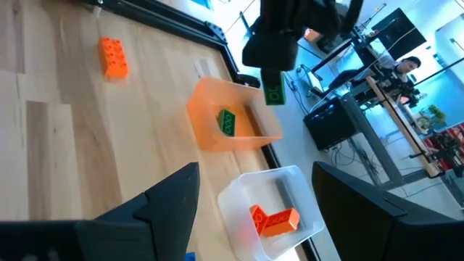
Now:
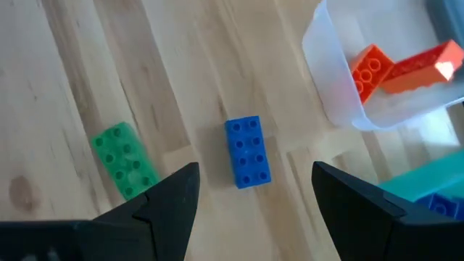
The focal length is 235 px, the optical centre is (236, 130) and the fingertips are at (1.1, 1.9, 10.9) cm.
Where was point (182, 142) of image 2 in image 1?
out of view
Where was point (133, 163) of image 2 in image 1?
out of view
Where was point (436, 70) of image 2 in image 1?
[289, 224]
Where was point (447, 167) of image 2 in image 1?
out of view
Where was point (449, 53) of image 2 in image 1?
[293, 215]
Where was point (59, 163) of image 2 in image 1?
out of view
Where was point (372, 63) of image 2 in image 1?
[257, 216]
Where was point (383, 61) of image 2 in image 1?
[263, 216]
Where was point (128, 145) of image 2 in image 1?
out of view
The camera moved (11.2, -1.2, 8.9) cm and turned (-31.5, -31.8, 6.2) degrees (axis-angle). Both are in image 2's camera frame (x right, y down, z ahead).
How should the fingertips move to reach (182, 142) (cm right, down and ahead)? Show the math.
Match in image 1: out of view, so can't triangulate
Depth ≈ 22.8 cm
Right of the camera = (x − centre x) × depth / focal length = (182 − 236) × 22.8 / 235 = -5.2 cm
Down from the camera = (y − centre y) × depth / focal length = (142 − 130) × 22.8 / 235 = 1.2 cm
From the fingertips = (right, down, depth) − fingertips = (-5.2, 1.2, 22.8) − (1.1, 1.9, 10.9) = (-6.3, -0.7, 11.9) cm
Between the fingers? no
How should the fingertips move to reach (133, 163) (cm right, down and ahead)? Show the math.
Match in image 1: out of view, so can't triangulate
Depth ≈ 20.2 cm
Right of the camera = (x − centre x) × depth / focal length = (133 − 236) × 20.2 / 235 = -8.9 cm
Down from the camera = (y − centre y) × depth / focal length = (163 − 130) × 20.2 / 235 = 2.8 cm
From the fingertips = (right, down, depth) − fingertips = (-8.9, 2.8, 20.2) − (1.1, 1.9, 10.9) = (-10.0, 0.9, 9.3) cm
Between the fingers? no
